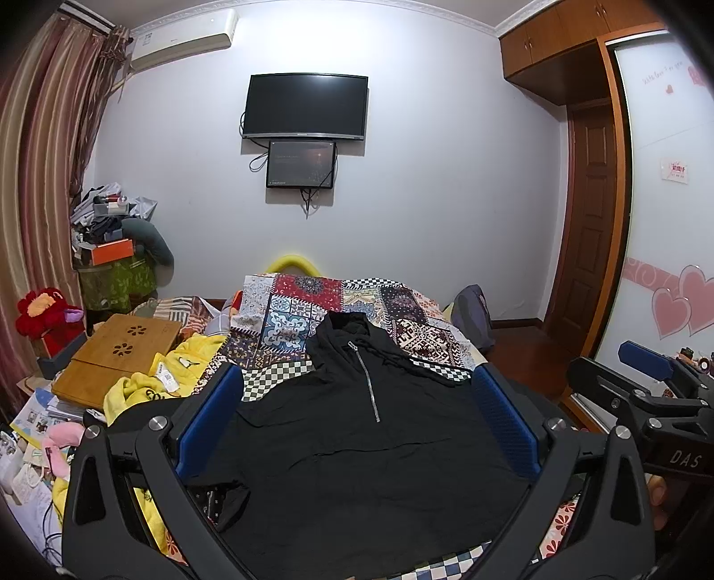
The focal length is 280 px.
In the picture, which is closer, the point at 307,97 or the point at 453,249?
the point at 307,97

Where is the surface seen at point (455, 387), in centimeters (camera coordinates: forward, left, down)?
(58.8, -23.0, 23.7)

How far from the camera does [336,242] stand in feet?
5.573

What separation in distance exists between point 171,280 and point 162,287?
10.5 centimetres

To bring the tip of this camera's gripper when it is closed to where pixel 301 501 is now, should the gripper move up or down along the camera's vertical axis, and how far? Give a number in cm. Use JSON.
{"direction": "down", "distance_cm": 26.0}

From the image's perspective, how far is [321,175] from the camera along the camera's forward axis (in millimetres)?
1488

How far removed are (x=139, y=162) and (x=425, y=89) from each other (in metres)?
1.996

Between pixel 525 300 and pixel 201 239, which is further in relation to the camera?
pixel 525 300

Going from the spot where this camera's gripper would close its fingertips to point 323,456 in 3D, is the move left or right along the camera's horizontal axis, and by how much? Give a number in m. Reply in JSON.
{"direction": "left", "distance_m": 0.053}

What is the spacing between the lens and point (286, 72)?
4.089 ft

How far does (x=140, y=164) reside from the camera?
1307mm

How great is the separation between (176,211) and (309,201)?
35.51 inches

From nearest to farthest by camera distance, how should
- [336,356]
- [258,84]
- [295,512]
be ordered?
1. [295,512]
2. [336,356]
3. [258,84]

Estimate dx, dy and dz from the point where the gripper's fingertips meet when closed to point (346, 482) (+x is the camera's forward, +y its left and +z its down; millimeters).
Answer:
(186, 16, 244)

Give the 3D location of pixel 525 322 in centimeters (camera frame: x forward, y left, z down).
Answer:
(211.2, -149.6, 32.7)

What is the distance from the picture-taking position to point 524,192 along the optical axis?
5.716 feet

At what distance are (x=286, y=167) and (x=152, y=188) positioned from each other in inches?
38.26

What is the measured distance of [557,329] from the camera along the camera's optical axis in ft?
6.032

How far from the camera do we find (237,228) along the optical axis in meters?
1.581

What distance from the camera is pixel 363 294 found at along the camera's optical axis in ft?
3.357

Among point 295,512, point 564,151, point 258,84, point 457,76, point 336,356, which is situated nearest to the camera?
point 295,512

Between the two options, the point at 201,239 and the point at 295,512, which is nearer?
the point at 295,512

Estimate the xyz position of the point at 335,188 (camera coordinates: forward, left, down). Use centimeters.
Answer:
(158.8, 13.3, -59.2)

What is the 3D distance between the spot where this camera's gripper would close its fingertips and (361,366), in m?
0.478

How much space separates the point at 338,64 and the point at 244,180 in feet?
3.147

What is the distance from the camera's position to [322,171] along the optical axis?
148.1 centimetres

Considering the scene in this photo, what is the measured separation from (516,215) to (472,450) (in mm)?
1914
